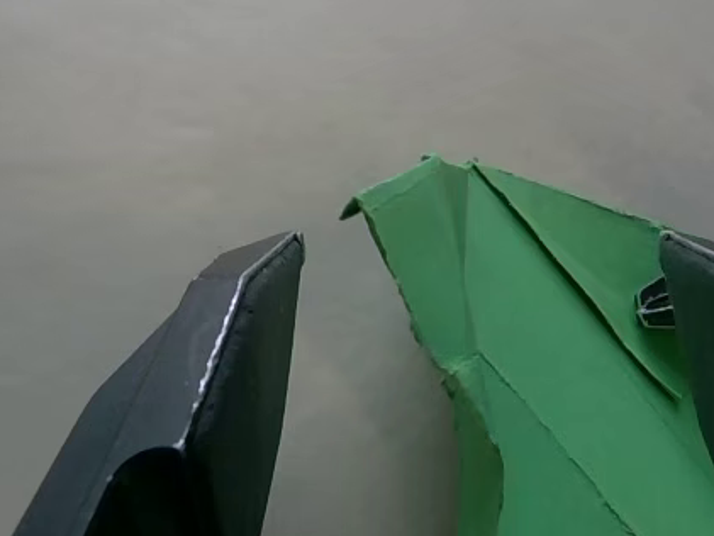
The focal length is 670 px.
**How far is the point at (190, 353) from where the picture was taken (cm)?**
Somewhere near 6.9 cm.

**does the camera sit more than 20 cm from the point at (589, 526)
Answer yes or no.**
No

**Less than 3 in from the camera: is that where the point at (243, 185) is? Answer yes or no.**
No

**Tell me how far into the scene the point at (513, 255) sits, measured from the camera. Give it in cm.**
It's roughly 14.0 cm from the lens.

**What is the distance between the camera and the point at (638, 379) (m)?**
Depth: 0.134 m.

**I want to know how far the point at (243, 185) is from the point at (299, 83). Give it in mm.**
About 32 mm, straight-line.

